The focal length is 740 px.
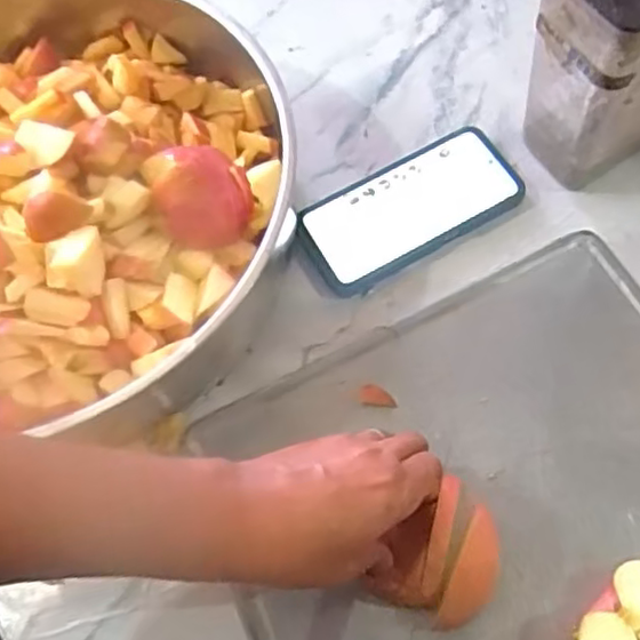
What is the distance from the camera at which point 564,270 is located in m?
0.524

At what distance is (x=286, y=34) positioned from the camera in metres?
0.655

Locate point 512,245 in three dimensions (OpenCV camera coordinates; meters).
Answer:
(0.144, -0.056, 0.536)

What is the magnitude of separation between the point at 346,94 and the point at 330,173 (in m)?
0.088

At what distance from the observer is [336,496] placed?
366 millimetres

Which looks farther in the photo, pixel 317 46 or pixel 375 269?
pixel 317 46

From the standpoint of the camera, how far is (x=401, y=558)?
41.4cm

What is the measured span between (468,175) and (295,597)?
0.322 metres

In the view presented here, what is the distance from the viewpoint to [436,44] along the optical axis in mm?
642

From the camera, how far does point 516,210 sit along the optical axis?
55.0 cm

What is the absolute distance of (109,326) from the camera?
486 millimetres

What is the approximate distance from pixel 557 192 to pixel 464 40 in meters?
0.187

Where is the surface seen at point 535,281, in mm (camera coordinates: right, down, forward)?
(158, -28, 527)

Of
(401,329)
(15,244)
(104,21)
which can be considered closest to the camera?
(15,244)

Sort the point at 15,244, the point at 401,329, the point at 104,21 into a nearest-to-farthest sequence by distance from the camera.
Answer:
1. the point at 15,244
2. the point at 401,329
3. the point at 104,21

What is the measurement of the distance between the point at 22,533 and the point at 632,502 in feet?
1.137

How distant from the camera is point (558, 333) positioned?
0.513 meters

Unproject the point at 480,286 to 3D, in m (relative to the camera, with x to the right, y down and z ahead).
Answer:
(0.118, -0.025, 0.531)

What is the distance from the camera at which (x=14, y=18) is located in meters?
0.598

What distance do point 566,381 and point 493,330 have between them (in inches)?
2.41

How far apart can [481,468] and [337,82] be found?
349 millimetres

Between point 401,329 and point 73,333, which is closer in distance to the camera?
point 73,333

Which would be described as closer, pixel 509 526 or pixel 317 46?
pixel 509 526
